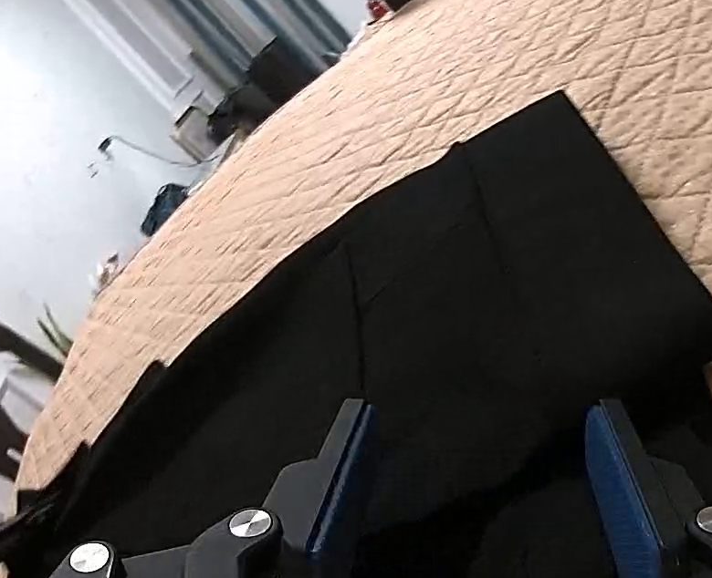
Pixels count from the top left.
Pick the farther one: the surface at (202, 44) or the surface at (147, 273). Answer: The surface at (202, 44)
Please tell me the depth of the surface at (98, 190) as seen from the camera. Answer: 257.1 centimetres
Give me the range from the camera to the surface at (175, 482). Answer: 25.3 centimetres
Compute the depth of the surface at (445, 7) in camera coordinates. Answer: 53.5 centimetres
